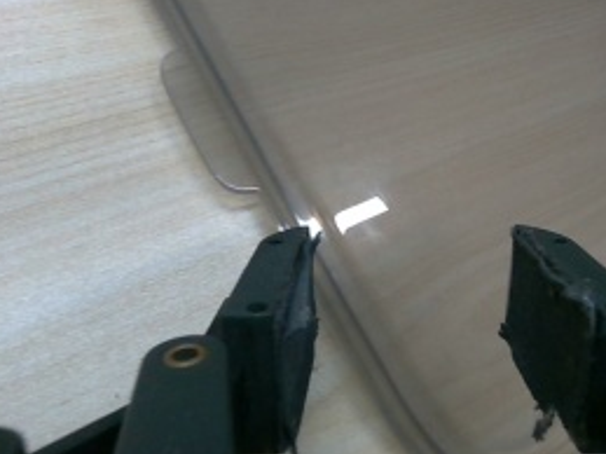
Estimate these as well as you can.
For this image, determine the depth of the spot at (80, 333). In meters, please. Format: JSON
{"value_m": 0.106}

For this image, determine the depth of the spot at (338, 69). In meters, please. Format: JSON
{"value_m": 0.152}

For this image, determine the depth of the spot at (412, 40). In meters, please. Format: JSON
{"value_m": 0.166}

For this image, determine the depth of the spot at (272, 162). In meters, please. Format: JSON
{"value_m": 0.132}

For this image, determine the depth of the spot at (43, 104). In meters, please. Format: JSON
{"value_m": 0.125}

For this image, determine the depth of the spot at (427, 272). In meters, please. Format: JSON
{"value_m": 0.130}

